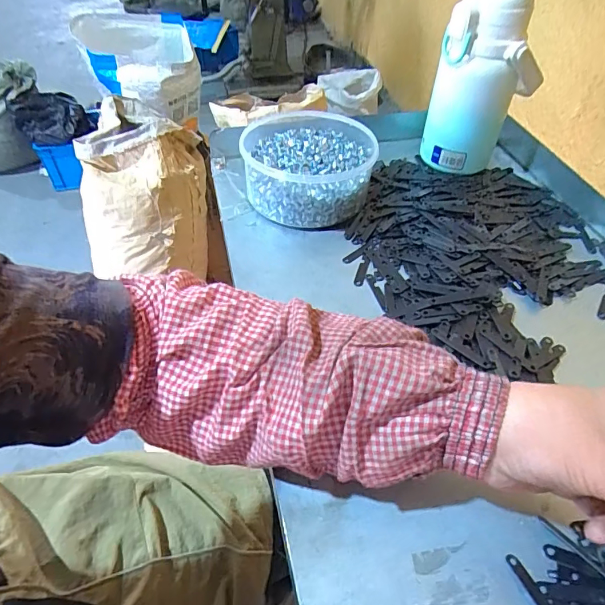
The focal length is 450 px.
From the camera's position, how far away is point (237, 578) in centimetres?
47.0

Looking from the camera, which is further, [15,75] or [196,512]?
[15,75]

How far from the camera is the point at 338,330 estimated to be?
284 millimetres

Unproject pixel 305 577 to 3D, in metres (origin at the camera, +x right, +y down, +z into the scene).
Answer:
(0.002, 0.160, 0.261)

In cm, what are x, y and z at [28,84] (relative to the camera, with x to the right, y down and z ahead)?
(-107.7, -85.7, 176.8)

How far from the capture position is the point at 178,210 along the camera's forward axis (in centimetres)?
117.7

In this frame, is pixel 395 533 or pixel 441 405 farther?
pixel 395 533

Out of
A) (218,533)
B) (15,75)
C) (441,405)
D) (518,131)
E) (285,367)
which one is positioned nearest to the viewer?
(441,405)

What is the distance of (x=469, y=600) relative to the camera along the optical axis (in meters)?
0.26

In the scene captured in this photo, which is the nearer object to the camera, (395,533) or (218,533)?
(395,533)

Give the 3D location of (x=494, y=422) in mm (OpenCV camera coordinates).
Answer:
(100, 63, 234)

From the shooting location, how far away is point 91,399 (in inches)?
10.00

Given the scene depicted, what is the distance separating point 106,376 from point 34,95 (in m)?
1.98

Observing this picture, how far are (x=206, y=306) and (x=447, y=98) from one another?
0.42 metres

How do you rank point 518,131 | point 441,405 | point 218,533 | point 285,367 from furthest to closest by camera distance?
point 518,131 → point 218,533 → point 285,367 → point 441,405

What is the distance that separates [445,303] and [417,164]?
0.879 feet

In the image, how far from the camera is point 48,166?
1963 millimetres

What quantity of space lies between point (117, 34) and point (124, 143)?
64.3 centimetres

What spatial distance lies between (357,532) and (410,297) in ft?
0.69

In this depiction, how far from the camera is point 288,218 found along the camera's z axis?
0.48m

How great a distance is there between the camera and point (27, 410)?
22.9 centimetres

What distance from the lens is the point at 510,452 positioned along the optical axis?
231 mm

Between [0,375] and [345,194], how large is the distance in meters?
0.36
